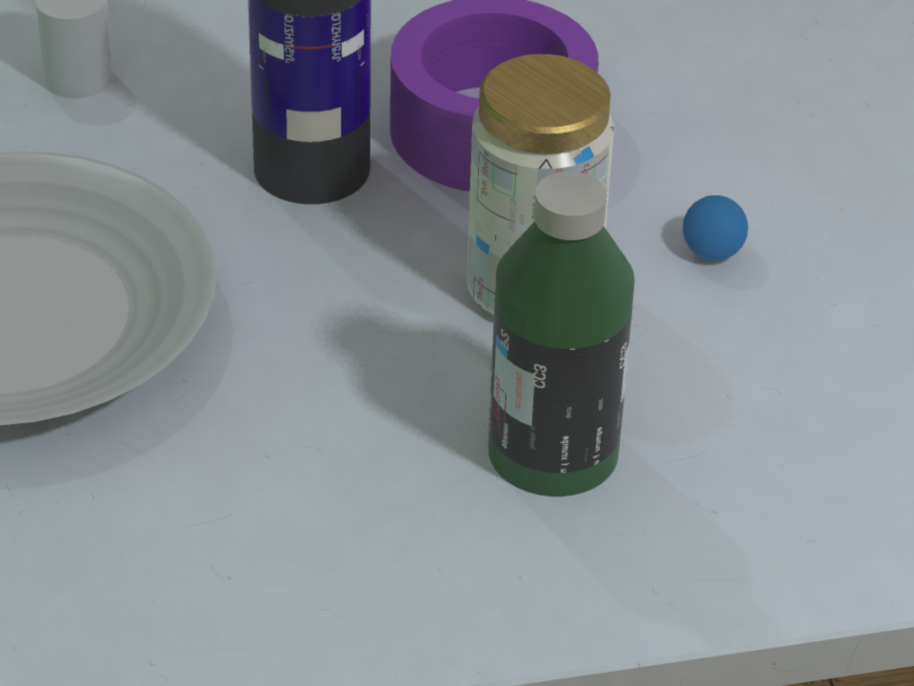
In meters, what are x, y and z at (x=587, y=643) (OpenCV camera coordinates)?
(0.056, 0.128, 1.117)

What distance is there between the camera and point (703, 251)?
1.292 m

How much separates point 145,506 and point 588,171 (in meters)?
0.252

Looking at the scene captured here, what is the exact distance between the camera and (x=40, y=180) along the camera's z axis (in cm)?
131.3

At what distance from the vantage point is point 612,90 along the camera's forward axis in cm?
141.1

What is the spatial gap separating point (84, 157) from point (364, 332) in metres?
0.176

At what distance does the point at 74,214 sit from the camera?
1.306 meters

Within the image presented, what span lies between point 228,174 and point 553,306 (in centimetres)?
29.4

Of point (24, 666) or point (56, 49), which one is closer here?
point (24, 666)

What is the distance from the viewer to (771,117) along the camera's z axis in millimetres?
1397

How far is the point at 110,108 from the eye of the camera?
4.555 ft

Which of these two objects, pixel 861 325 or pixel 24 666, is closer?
pixel 24 666

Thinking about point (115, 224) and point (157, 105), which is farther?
point (157, 105)

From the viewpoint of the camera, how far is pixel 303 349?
1.251 metres

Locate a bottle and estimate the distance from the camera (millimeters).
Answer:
[560, 344], 1120 millimeters

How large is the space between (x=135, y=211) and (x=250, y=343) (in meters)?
0.100

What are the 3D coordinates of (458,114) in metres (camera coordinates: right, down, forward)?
(0.001, -0.114, 1.313)

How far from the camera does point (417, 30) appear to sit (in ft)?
4.479
